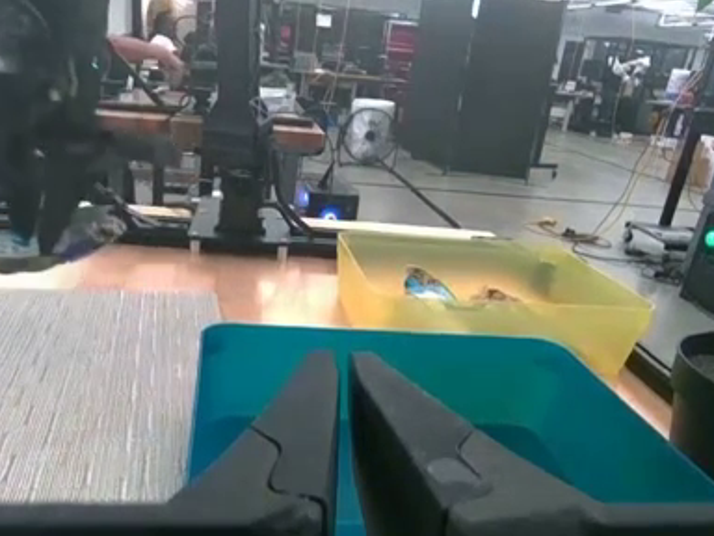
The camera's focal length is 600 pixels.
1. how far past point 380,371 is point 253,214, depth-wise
25.5 inches
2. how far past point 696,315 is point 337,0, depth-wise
38.2 inches
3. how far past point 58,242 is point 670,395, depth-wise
4.1 inches
